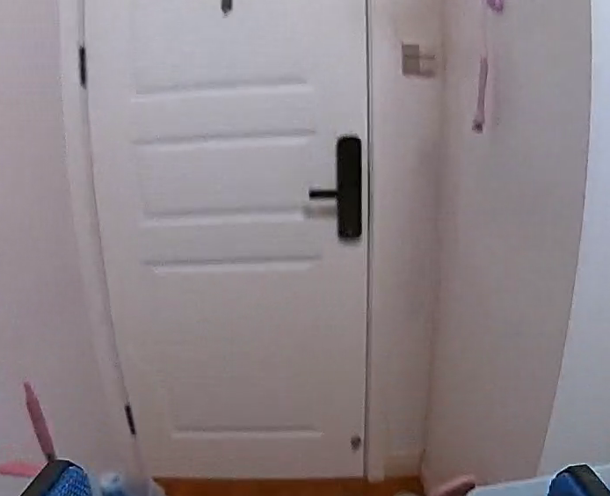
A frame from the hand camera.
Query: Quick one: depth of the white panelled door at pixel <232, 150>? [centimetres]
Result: 132.4cm
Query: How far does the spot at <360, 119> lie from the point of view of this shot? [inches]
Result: 51.3in
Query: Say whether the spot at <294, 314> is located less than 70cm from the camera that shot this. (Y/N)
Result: N
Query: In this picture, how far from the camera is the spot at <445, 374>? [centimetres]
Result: 134.1cm
